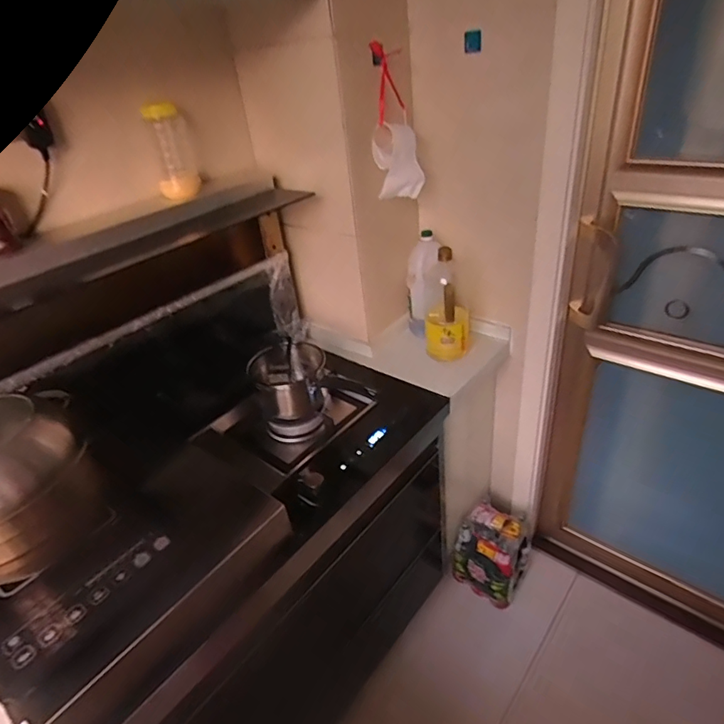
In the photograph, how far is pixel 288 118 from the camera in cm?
112.2

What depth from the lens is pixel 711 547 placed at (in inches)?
61.21

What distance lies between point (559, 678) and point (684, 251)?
1318mm

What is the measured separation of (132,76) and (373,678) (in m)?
1.75

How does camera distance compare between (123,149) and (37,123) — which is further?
(123,149)

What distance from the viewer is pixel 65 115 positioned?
1.08 meters

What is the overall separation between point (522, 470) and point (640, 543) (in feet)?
1.80

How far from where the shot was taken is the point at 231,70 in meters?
1.10

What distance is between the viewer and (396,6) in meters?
1.04

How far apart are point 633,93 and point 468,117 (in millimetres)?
358

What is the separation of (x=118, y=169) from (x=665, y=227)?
3.999 feet

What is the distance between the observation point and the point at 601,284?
1139 millimetres

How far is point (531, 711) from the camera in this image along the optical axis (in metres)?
1.51

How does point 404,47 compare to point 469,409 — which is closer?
point 404,47

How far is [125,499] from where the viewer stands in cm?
78.7

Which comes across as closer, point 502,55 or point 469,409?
point 502,55

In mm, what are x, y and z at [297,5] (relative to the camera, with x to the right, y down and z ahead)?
(-122, -675, 934)

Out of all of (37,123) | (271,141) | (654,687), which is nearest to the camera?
(37,123)

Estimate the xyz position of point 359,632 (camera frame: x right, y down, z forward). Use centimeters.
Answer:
(-0.7, 84.7, 154.4)

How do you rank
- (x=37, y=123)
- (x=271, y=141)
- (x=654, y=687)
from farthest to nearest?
(x=654, y=687), (x=271, y=141), (x=37, y=123)

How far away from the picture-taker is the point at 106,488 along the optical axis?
0.77 metres

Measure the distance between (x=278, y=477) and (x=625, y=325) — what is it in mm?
862

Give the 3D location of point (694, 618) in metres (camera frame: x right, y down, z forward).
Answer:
(0.955, 0.739, 1.416)
